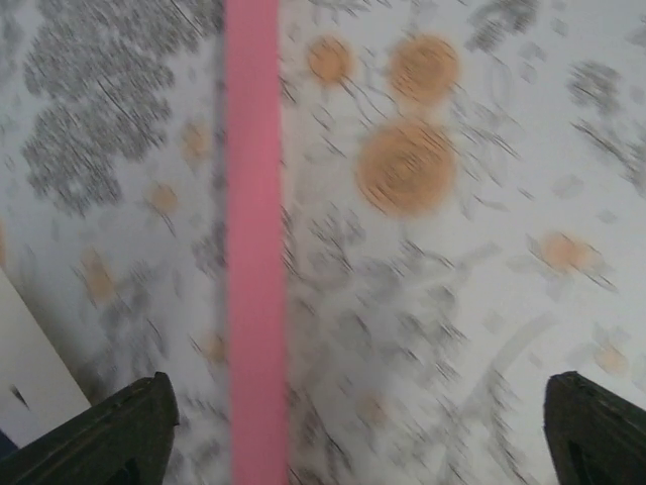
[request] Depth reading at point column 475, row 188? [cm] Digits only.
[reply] 16.5
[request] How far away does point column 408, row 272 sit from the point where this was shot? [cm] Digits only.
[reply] 16.8
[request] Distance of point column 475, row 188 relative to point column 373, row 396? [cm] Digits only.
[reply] 8.9
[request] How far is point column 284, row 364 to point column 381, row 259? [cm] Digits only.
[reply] 5.6
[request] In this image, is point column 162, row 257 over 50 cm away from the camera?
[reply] no
